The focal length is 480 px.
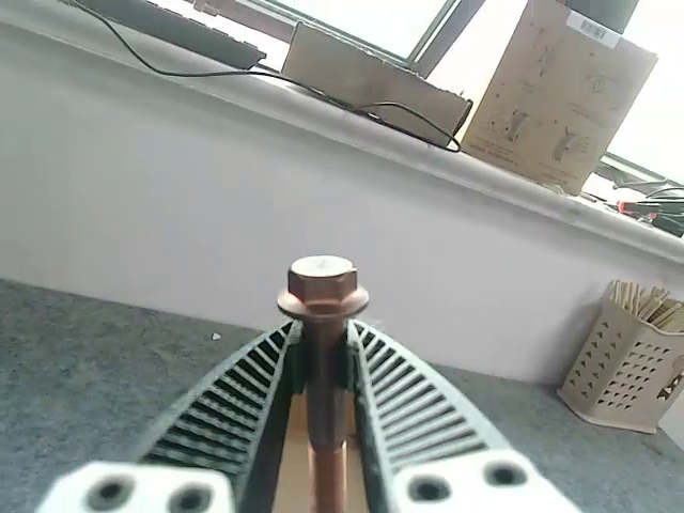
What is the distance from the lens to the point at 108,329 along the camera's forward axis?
44.2 cm

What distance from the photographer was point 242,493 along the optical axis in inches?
3.01

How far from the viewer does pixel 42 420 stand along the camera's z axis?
0.335 m

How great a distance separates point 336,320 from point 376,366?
0.016 m

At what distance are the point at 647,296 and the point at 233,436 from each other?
2.271 feet

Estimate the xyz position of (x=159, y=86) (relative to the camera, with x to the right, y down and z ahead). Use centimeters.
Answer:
(-16.3, -15.3, 43.5)

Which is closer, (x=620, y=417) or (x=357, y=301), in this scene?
(x=357, y=301)

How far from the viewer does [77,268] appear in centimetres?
49.6

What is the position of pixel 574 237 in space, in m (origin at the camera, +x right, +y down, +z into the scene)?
(0.281, -0.023, 0.584)

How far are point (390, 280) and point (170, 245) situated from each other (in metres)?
0.248

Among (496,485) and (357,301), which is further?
(357,301)

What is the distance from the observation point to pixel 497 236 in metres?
0.565

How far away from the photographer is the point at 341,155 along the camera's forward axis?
0.492 m

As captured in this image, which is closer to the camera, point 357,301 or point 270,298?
point 357,301

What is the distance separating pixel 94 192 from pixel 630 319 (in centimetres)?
62.3

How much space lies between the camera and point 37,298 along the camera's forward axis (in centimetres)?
44.6

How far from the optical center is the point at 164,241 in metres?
0.499

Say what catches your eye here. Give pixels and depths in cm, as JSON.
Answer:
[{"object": "copper bolt", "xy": [322, 310], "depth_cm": 11.5}]
